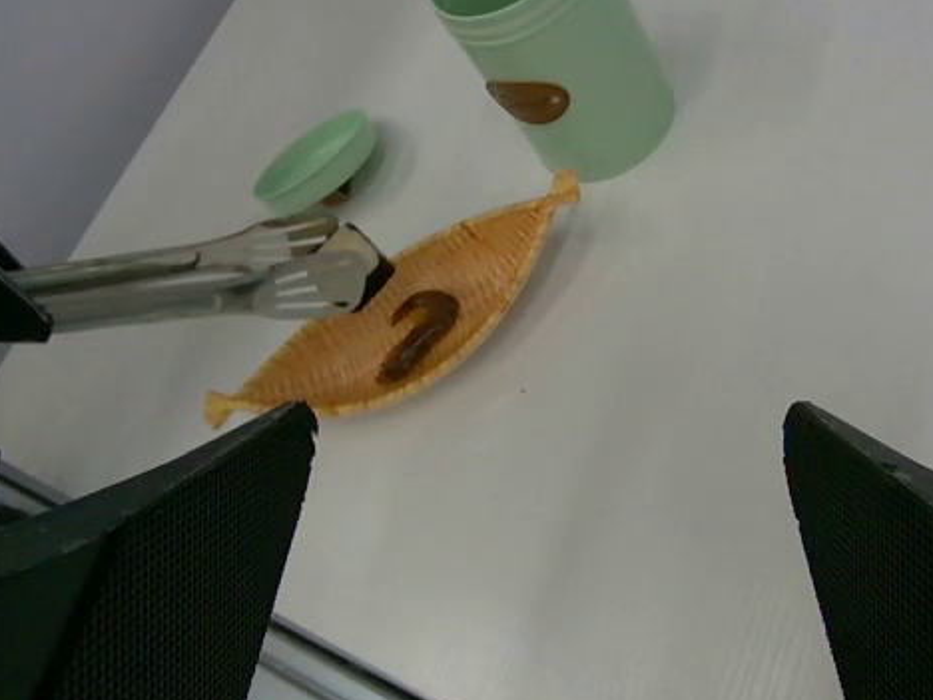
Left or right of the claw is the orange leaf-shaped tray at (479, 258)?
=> left
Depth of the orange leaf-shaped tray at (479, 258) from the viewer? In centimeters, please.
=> 53.0
